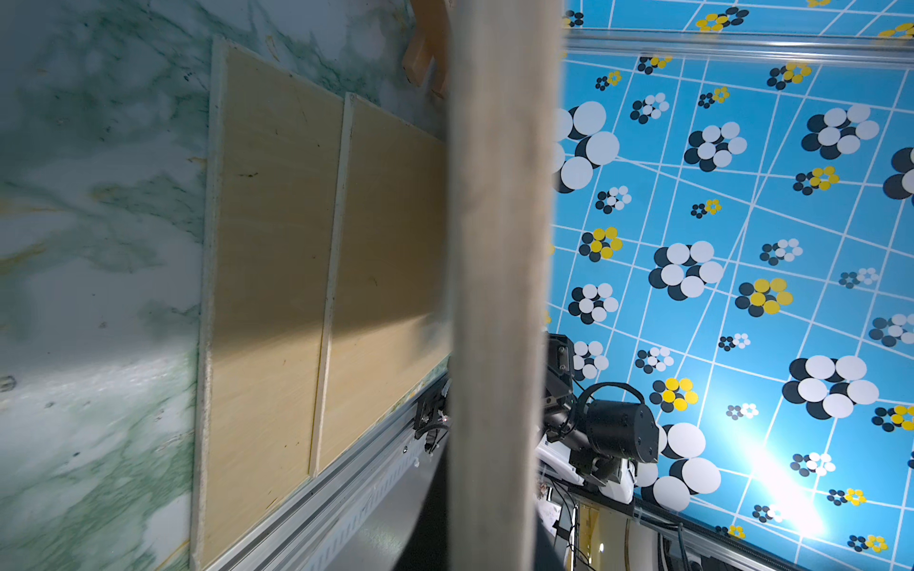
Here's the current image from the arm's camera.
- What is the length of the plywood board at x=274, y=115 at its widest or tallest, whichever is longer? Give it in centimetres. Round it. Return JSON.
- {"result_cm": 30}
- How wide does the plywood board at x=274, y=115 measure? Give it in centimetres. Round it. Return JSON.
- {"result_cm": 9}
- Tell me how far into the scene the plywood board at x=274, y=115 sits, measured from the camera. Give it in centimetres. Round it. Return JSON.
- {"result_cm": 19}
